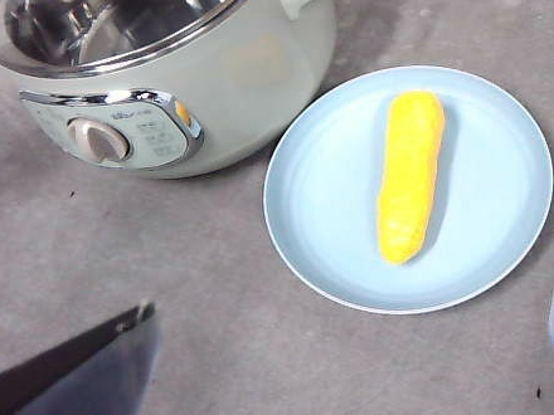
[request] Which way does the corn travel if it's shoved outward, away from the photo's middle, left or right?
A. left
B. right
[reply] B. right
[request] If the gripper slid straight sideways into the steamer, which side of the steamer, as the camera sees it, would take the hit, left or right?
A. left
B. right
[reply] B. right
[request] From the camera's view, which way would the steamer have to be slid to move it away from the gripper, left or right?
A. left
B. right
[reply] A. left
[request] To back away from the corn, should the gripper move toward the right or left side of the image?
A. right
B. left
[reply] B. left
